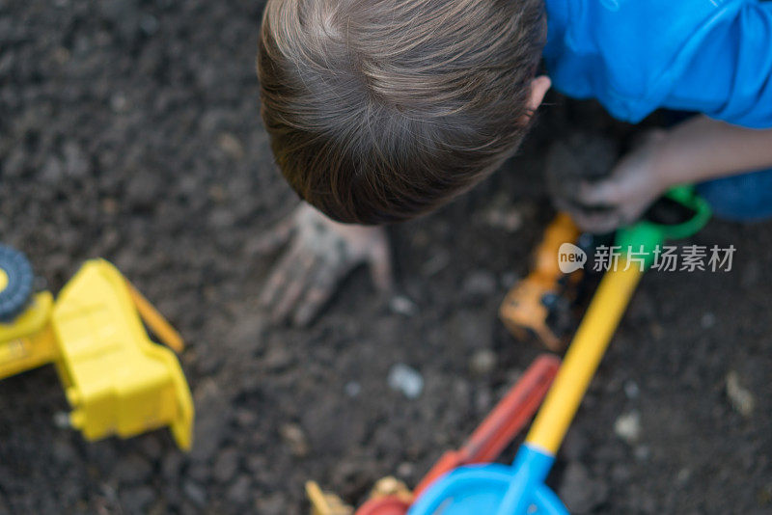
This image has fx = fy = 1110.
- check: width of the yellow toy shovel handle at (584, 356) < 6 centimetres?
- yes
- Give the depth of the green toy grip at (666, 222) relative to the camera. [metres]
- 0.900 metres
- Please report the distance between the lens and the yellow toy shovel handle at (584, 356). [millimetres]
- 841 millimetres
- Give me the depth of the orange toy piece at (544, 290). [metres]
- 0.887 metres
